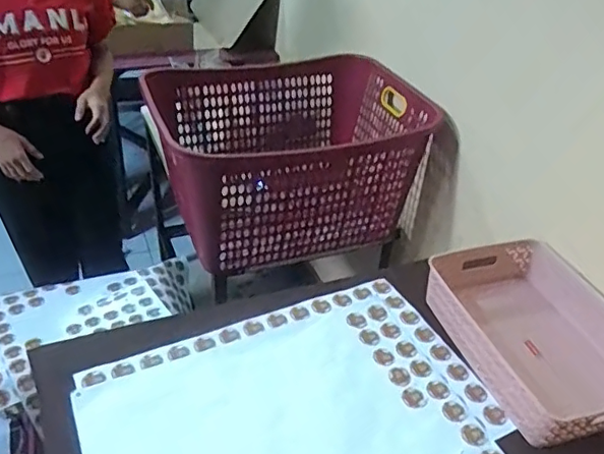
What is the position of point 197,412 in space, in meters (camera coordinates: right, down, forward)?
(-0.137, 0.243, 0.758)

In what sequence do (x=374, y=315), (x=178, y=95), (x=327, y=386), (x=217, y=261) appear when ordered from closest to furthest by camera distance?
1. (x=327, y=386)
2. (x=374, y=315)
3. (x=217, y=261)
4. (x=178, y=95)

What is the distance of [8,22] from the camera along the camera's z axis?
1.299m

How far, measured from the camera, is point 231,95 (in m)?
1.366

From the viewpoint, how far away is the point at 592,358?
2.777 ft

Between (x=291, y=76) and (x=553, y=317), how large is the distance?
0.833 metres

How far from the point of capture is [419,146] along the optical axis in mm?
1153

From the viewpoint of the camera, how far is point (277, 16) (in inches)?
80.32

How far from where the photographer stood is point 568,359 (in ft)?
2.811

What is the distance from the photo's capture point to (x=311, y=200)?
44.89 inches

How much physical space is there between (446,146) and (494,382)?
57.4cm

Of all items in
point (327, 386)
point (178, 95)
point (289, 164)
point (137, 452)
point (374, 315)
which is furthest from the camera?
point (178, 95)

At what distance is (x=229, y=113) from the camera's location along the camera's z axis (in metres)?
1.385

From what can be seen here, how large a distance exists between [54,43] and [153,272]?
22.68 inches

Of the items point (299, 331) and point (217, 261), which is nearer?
point (299, 331)

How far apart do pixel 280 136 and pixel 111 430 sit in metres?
0.924

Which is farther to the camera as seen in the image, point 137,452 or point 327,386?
point 327,386

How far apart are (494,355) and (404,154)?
18.82 inches

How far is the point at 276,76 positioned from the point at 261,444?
3.064 ft

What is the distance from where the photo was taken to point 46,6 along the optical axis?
130.7 cm

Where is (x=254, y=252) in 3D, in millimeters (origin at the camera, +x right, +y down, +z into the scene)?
(-97, 53, 1191)

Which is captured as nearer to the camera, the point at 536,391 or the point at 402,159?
the point at 536,391

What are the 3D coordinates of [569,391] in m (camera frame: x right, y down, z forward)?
(0.382, 0.234, 0.823)
